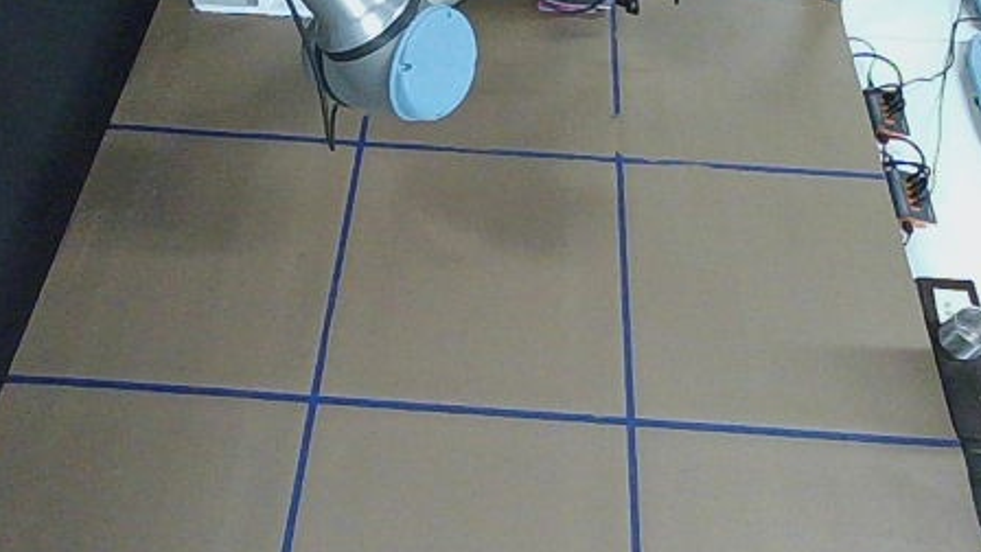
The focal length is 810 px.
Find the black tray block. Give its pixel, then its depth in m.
(975, 393), 1.066 m
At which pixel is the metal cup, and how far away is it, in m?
(964, 334), 1.080 m
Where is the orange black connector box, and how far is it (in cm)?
(885, 104), 138.2 cm
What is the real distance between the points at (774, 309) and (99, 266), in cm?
93.2
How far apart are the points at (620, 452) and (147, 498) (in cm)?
56.8
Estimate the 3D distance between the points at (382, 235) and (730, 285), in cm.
49.2
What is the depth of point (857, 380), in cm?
103.9
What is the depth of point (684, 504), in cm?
95.3
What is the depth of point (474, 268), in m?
1.13
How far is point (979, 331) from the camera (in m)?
1.09
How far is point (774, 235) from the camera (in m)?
1.17
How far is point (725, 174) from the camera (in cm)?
122.5
